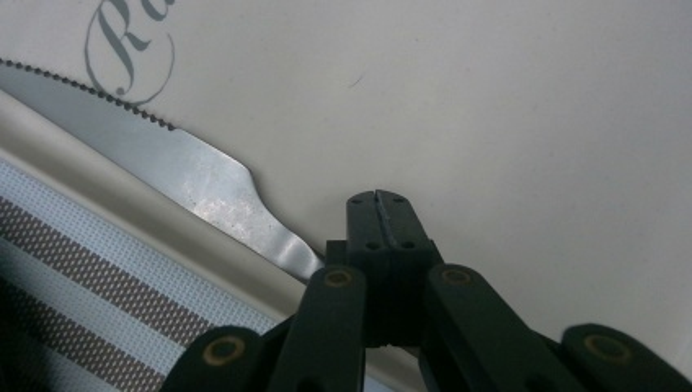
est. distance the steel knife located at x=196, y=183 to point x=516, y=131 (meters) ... 0.104
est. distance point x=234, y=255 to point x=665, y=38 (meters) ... 0.154
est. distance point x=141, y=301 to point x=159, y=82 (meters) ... 0.072
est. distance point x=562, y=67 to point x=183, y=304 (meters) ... 0.145
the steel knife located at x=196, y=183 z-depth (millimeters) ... 113
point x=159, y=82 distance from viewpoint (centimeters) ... 11.4
